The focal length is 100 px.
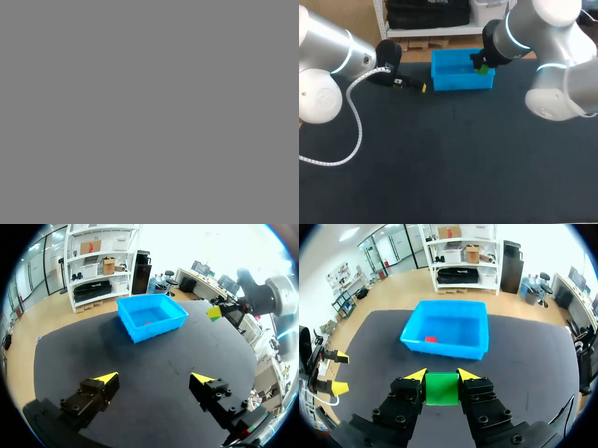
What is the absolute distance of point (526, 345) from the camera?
0.892ft

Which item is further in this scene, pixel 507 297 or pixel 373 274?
pixel 373 274

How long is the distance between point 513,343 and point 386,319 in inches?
21.05

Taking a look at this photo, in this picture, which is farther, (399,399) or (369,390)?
(369,390)

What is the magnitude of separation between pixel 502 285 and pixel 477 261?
729mm

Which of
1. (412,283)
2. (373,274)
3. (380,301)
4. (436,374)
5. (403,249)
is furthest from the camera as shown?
(373,274)

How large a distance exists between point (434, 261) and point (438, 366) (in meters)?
1.741

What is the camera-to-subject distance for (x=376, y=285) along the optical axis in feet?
9.395

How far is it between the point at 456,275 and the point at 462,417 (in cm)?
181.0

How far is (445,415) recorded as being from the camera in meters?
0.199

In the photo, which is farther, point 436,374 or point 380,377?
point 380,377

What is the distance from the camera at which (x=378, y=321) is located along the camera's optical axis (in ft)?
1.405

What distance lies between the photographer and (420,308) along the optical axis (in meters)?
0.344

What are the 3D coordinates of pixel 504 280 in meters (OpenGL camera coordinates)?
(1.004, 0.973, -1.444)

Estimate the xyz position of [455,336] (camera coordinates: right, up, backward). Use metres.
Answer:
(0.023, -0.001, -0.331)

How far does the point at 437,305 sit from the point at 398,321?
19.4 cm

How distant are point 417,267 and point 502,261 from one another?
2798mm

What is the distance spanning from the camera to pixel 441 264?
131.6cm

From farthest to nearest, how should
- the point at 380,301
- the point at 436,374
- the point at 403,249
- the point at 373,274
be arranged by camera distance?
the point at 373,274 → the point at 403,249 → the point at 380,301 → the point at 436,374

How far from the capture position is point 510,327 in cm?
32.2

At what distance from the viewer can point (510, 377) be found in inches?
9.07

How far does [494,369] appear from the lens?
0.252 m

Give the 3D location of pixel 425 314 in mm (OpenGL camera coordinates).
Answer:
(-84, 82, -377)
